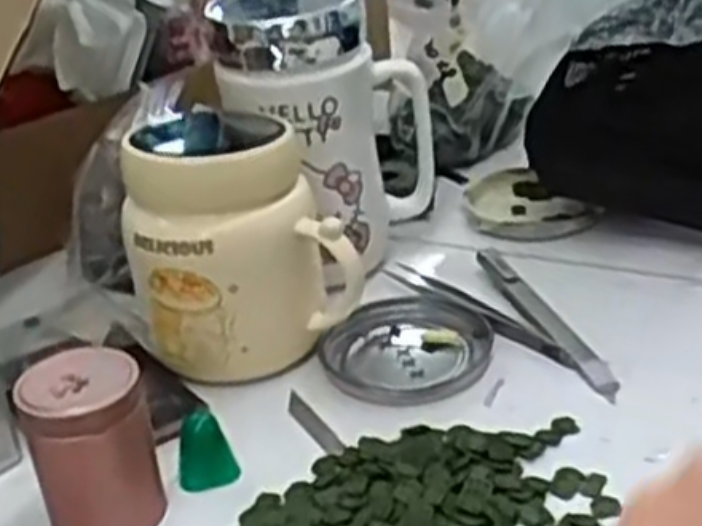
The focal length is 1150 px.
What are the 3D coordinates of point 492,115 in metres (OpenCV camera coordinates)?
(0.088, -0.090, 0.713)

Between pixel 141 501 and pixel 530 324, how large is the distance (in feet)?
0.668

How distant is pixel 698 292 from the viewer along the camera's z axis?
0.569 meters

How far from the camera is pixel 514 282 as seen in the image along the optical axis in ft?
1.876

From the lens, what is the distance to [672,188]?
58.1 centimetres

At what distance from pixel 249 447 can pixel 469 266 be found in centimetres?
17.0

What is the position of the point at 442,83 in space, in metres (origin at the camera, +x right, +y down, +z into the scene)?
(0.056, -0.108, 0.700)

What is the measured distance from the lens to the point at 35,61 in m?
0.647

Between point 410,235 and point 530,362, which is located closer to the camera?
point 530,362

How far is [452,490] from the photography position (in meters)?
0.434

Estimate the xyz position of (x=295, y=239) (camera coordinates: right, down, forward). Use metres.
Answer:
(-0.024, -0.010, 0.507)

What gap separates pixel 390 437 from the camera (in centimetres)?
47.9

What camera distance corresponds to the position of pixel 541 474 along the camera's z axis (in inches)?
17.65

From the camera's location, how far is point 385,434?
48.2 cm

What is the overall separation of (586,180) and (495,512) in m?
0.240

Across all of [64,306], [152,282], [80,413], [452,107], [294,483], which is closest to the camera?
[80,413]

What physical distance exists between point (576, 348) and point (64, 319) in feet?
0.847

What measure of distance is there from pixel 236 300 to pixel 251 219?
0.037m

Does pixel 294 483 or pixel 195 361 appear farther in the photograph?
pixel 195 361

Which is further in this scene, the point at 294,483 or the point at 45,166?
the point at 45,166

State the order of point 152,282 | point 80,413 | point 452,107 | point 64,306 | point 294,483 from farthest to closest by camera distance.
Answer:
point 452,107 → point 64,306 → point 152,282 → point 294,483 → point 80,413

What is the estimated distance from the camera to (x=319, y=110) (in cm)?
54.6

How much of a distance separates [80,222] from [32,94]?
89 millimetres
